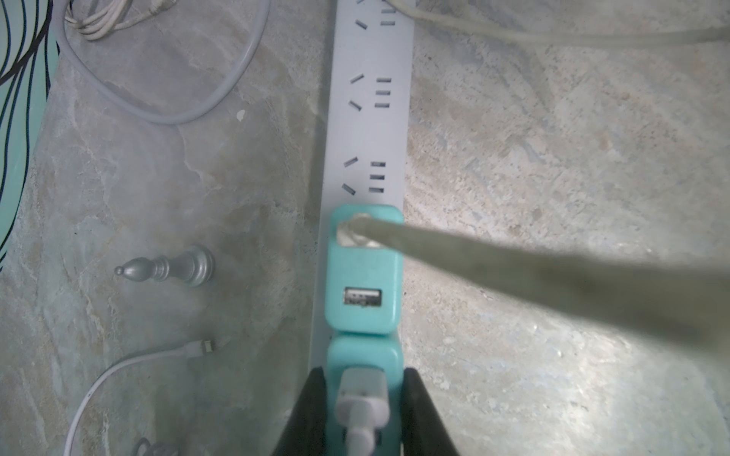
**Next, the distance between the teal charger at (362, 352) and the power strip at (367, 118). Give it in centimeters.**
8.8 cm

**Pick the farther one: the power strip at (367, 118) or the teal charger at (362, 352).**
The power strip

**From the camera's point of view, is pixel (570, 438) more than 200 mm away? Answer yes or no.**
No

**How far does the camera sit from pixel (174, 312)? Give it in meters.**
0.176 m

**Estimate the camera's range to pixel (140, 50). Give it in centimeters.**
18.9 cm

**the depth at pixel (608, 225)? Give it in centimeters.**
11.8 cm

